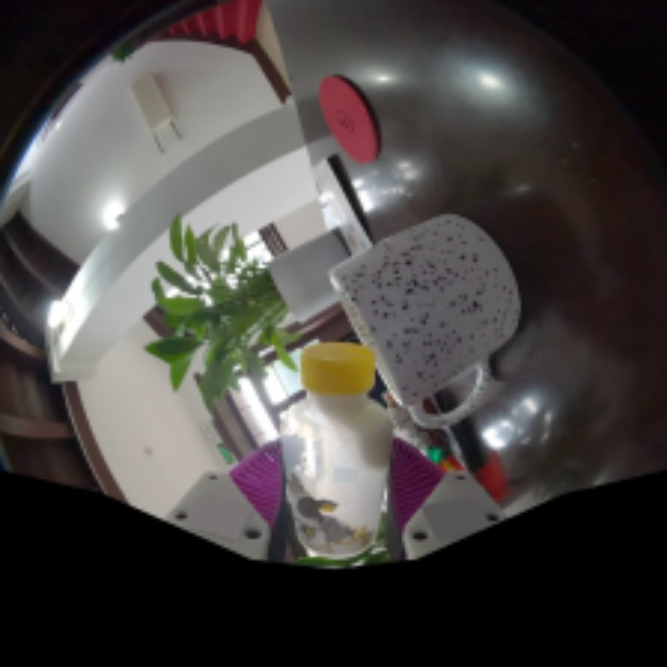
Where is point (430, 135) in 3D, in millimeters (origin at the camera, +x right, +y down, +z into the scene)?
(51, -104, 100)

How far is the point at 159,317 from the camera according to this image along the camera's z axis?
9.792 ft

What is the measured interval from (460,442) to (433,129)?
38.3 cm

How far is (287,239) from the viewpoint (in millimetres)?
3156

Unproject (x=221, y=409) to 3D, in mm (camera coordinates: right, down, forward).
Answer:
(-1663, 1133, 3480)

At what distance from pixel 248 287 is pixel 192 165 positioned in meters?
1.008

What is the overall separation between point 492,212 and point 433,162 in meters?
0.046

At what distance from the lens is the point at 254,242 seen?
3108mm

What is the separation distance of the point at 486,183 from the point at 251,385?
4.060 metres

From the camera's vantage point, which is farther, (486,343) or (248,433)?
(248,433)

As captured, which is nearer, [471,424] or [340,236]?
[471,424]

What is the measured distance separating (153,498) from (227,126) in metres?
4.066

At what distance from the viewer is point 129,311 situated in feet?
4.032

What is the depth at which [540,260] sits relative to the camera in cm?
8.3

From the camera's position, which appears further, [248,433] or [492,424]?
[248,433]

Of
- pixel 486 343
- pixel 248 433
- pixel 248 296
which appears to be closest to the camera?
pixel 486 343

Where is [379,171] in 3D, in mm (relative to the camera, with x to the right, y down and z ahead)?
(37, -134, 184)

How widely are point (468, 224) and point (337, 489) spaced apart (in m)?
0.147

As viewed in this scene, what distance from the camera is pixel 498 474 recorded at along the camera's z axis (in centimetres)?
24.8

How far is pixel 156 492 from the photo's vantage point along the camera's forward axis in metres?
1.793

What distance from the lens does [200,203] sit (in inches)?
36.69

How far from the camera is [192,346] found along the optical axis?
0.535 meters

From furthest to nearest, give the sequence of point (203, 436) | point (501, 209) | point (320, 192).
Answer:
point (203, 436)
point (320, 192)
point (501, 209)
